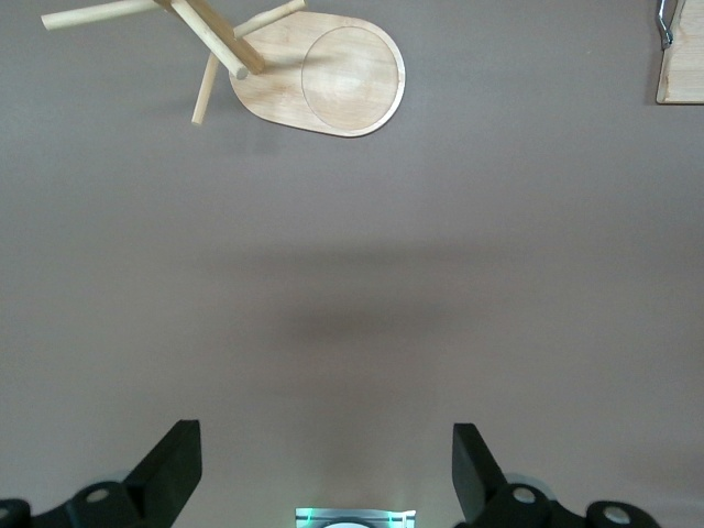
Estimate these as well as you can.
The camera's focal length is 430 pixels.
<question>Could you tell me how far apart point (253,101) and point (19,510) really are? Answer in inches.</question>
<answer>20.1in</answer>
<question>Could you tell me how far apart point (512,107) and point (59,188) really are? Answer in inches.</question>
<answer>23.6in</answer>
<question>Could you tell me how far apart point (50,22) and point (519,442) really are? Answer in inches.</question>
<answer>28.8in</answer>
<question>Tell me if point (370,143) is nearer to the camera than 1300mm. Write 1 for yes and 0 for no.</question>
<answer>1</answer>
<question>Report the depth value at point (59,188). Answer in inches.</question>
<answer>22.3in</answer>
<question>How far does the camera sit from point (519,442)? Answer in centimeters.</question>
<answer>65.2cm</answer>
